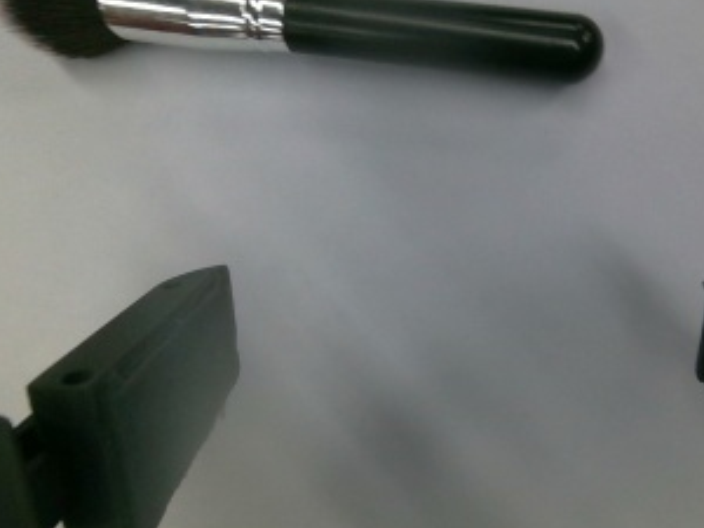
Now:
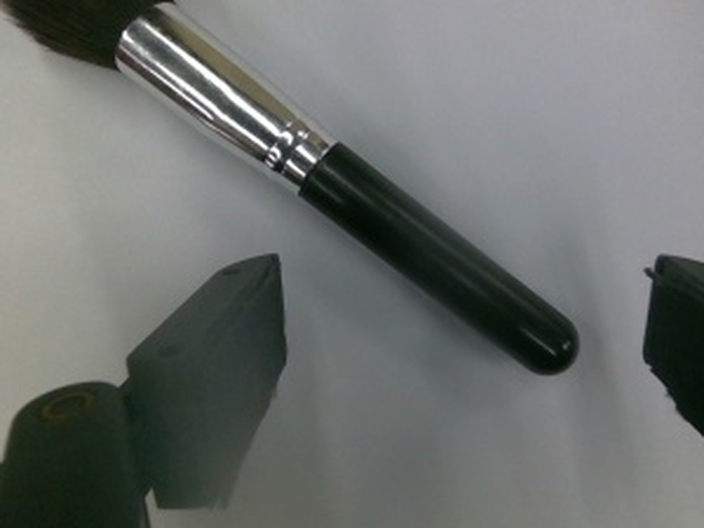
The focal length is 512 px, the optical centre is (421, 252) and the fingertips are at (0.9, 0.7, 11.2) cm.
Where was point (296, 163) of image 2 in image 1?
[269, 18]
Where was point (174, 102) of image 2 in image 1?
[162, 32]
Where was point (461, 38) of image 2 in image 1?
out of view
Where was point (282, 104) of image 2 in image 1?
out of view
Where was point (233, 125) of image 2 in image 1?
[208, 18]
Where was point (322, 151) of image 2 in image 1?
out of view
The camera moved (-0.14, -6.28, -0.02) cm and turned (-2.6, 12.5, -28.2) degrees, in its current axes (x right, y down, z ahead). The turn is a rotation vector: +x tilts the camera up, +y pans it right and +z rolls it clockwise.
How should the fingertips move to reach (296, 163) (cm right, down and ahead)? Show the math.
Same point in image 1: (269, 18)
Lens distortion: small
Corrected for the turn = (269, 18) rotated by (2.6, -12.5, 28.2) degrees = (289, -104)
Disparity in y = -104 - 163 = -267 px
Pixels from centre = -104 - 252 = -356 px
Depth = (focal length * move down - pixels from centre * move ahead) / disparity = (512 * (-6.28) - (-356) * (-0.02)) / (-267) = (-3215.36 - 7.12) / (-267) = -3222.48 / (-267) = 12.1 cm
Right of the camera = (x - centre x) * depth / focal length = (296 - 421) * 12.1 / 512 = -3.0 cm
Down from the camera = (y - centre y) * depth / focal length = (163 - 252) * 12.1 / 512 = -2.1 cm
Offset = (right, down, depth) - fingertips = (-3.0, -2.1, 12.1) - (0.9, 0.7, 11.2) = (-3.9, -2.8, 0.9) cm
Between the fingers? no
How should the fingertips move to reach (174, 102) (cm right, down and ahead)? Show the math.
Same point in image 1: (162, 32)
Lens distortion: small
Corrected for the turn = (162, 32) rotated by (2.6, -12.5, 28.2) degrees = (169, -165)
Disparity in y = -165 - 102 = -267 px
Pixels from centre = -165 - 252 = -417 px
Depth = (focal length * move down - pixels from centre * move ahead) / disparity = (512 * (-6.28) - (-417) * (-0.02)) / (-267) = (-3215.36 - 8.34) / (-267) = -3223.7 / (-267) = 12.1 cm
Right of the camera = (x - centre x) * depth / focal length = (174 - 421) * 12.1 / 512 = -5.8 cm
Down from the camera = (y - centre y) * depth / focal length = (102 - 252) * 12.1 / 512 = -3.5 cm
Offset = (right, down, depth) - fingertips = (-5.8, -3.5, 12.1) - (0.9, 0.7, 11.2) = (-6.7, -4.2, 0.9) cm
Between the fingers? no
